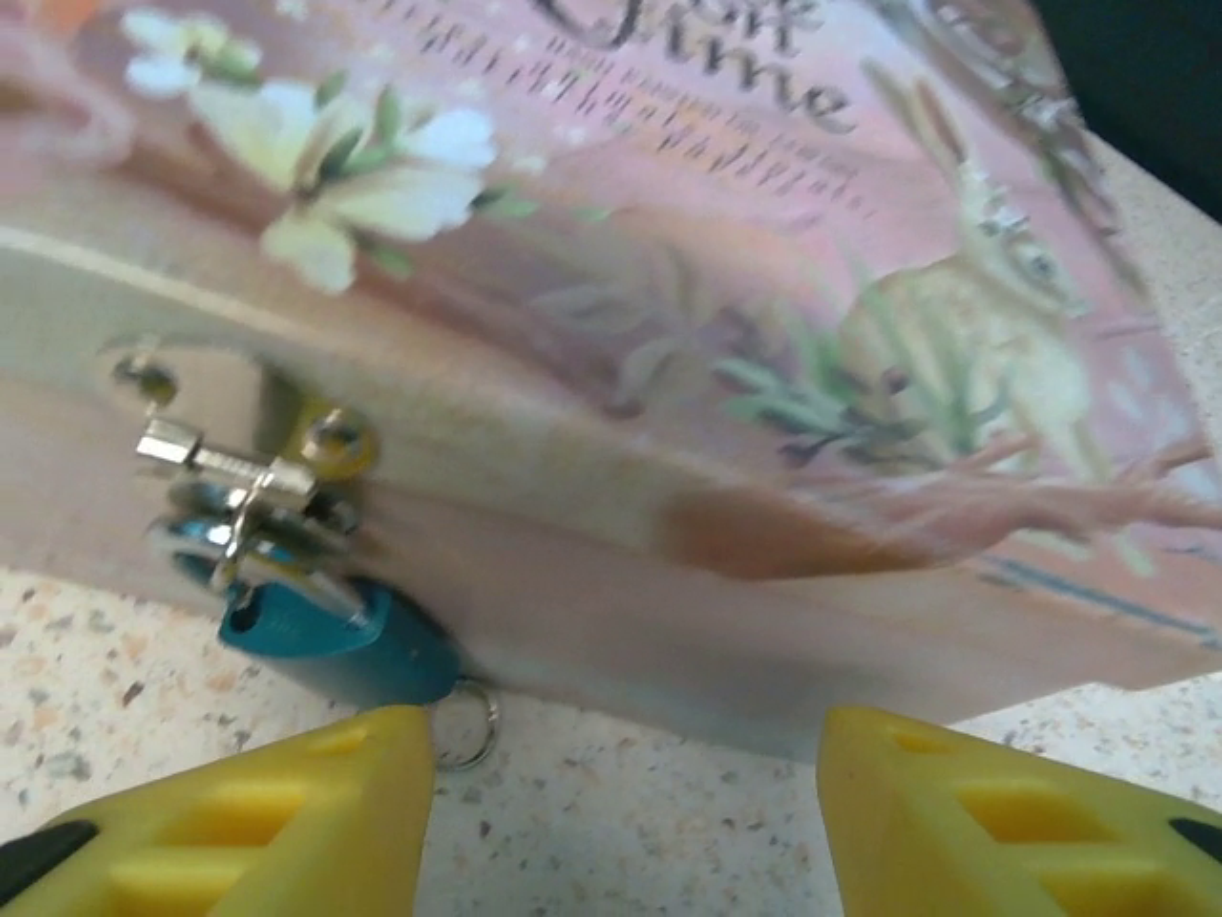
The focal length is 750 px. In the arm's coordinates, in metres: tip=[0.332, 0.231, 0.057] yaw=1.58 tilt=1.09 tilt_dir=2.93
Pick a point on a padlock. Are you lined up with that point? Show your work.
Padlock: at (344, 640)
Where the gripper would land if lowered straight down: (521, 804)
Offset right in the image ≈ -0.035 m
Offset up in the image ≈ 0.011 m
Image right, in the arm's axes = (cos(yaw), sin(yaw)) = (cos(1.58), sin(1.58)) = (-0.009, 1.000)
Image up, in the arm's axes = (-sin(yaw), cos(yaw)) = (-1.000, -0.009)
Move = offset right × image right + offset up × image up = -0.035 × (-0.009, 1.000) + 0.011 × (-1.000, -0.009) = (-0.011, -0.035) m
Goal = tip + move = (0.332, 0.231) + (-0.011, -0.035) = (0.321, 0.196) m
Length of the move = √((-0.011)² + (-0.035)²) = 0.037 m
Lined up (within 0.02 m)? 0.037 ≥ 0.02, so no
